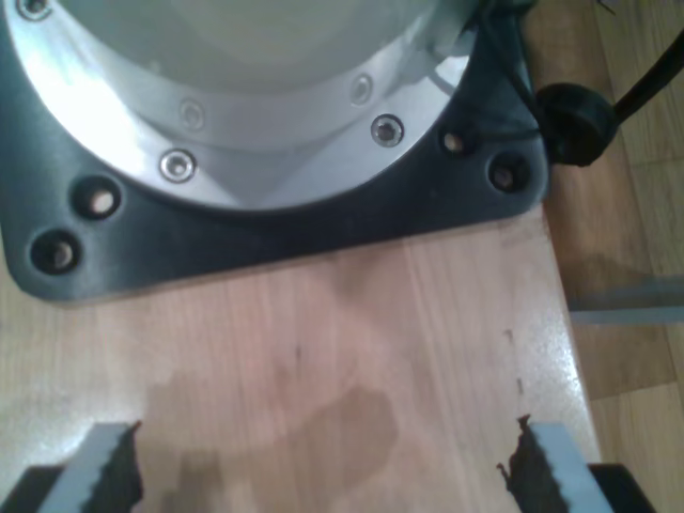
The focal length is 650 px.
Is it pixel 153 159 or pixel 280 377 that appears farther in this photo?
pixel 280 377

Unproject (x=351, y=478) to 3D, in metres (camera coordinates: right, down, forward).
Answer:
(0.002, 0.059, 0.179)

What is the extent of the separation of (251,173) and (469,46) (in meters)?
0.058

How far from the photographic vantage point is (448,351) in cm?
18.5

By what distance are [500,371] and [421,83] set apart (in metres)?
0.091

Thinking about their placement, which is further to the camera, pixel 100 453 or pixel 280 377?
pixel 280 377

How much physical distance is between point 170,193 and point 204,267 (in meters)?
0.024

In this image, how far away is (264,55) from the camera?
0.286 feet

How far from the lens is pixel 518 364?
18.7cm

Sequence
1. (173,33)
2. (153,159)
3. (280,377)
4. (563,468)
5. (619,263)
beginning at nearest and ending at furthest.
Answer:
1. (173,33)
2. (563,468)
3. (153,159)
4. (280,377)
5. (619,263)

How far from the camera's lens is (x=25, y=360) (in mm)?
171

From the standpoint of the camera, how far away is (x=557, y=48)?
102.6 cm

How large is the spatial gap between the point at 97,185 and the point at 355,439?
0.097 meters

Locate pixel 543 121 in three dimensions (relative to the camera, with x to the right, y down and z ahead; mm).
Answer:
(55, -39, 181)

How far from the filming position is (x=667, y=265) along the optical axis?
101.0 cm

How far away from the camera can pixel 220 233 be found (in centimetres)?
16.3

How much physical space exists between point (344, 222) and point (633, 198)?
3.164 ft

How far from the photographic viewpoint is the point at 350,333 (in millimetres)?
182

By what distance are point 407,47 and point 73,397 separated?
0.415 ft

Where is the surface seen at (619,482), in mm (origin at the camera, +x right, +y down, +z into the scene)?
(48, 39, 115)

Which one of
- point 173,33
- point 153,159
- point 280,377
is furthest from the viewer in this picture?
point 280,377

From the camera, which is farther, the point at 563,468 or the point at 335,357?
the point at 335,357

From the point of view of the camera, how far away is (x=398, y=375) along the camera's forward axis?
0.183m
